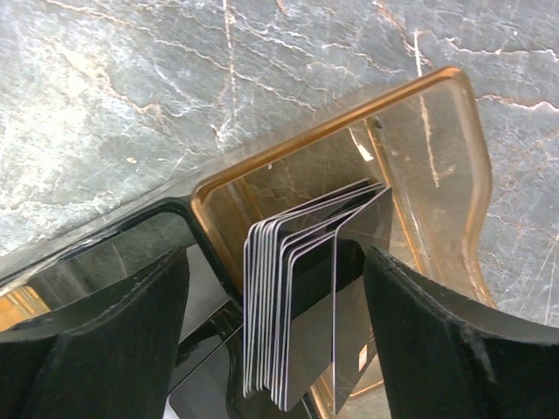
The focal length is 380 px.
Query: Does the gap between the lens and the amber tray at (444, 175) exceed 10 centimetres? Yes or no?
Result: Yes.
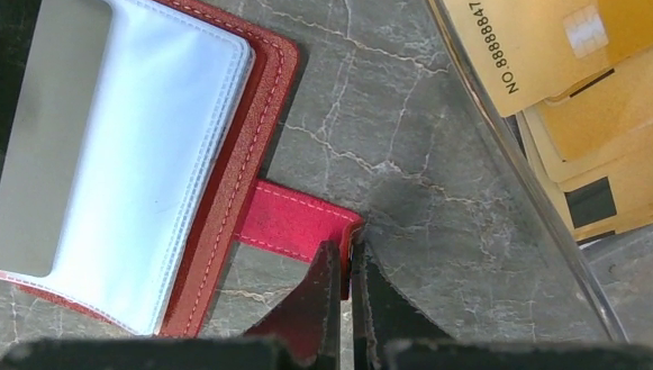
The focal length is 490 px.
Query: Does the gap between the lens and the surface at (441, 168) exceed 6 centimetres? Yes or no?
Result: Yes.
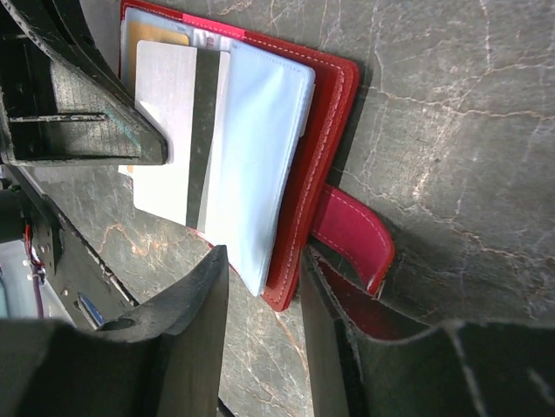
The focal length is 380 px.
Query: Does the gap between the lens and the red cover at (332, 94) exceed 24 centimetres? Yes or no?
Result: No.
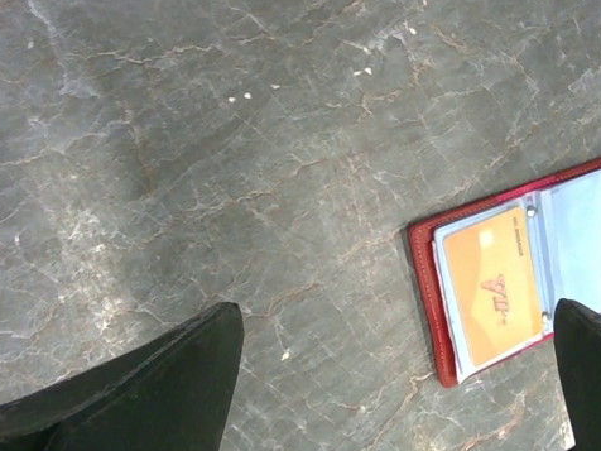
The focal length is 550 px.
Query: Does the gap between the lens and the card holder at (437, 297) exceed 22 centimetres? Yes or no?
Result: Yes.
